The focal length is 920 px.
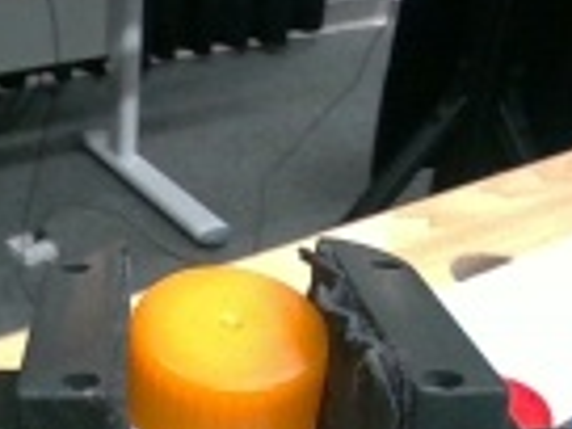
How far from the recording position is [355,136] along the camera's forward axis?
2.260 m

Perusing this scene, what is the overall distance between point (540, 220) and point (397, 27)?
3.404 feet

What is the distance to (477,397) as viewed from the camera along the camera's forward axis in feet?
0.247

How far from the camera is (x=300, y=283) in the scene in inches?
19.70

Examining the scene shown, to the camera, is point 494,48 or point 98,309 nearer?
point 98,309

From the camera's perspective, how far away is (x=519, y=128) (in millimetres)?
1642

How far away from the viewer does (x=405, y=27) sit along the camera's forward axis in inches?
62.36

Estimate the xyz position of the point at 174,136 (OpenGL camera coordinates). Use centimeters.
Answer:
(-26.6, 18.0, -214.8)

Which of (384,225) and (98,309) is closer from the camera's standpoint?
(98,309)

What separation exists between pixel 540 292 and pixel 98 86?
2.028 meters

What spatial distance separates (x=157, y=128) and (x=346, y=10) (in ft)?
3.323

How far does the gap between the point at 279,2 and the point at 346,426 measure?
2.655 metres

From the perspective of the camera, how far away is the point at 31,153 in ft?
6.516

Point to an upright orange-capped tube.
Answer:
(220, 368)

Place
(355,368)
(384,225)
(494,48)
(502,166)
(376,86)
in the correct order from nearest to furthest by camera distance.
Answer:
(355,368), (384,225), (494,48), (502,166), (376,86)

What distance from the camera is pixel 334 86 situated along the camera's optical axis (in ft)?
8.361

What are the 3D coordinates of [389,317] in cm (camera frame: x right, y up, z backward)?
(0.9, -1.0, -8.6)

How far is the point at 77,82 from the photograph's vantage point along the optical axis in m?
2.385
